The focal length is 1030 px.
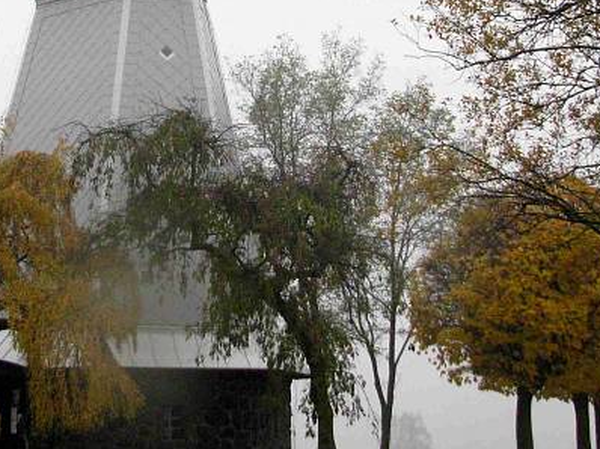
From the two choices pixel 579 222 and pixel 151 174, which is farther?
pixel 151 174

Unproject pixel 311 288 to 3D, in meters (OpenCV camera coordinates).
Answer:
(0.16, 0.99, 16.22)

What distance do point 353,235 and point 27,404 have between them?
19.2 ft

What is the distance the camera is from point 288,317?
15993mm

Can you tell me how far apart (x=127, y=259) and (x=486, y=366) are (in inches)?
315

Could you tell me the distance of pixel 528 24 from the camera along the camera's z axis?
33.9 feet

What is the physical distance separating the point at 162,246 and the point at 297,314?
233cm

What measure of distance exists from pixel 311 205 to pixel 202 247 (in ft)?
5.99

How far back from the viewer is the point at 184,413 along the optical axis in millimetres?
19097

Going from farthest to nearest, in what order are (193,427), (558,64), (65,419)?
(193,427) → (65,419) → (558,64)

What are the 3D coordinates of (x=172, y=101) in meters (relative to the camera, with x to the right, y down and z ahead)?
(-2.83, -2.73, 22.65)

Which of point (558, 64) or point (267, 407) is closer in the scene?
point (558, 64)

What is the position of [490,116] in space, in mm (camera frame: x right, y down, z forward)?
(1913, -1097, 10616)

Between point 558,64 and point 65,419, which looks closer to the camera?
point 558,64

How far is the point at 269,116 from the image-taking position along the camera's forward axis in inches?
909

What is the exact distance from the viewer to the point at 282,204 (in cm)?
1579

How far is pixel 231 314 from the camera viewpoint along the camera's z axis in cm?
1593

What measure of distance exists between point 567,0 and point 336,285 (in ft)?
23.9

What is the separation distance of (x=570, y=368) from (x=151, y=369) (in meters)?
7.81

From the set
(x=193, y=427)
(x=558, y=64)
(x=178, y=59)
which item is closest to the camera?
(x=558, y=64)

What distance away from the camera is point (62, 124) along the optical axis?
23.0m

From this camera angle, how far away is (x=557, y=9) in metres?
10.2

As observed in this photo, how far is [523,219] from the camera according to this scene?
1321 cm
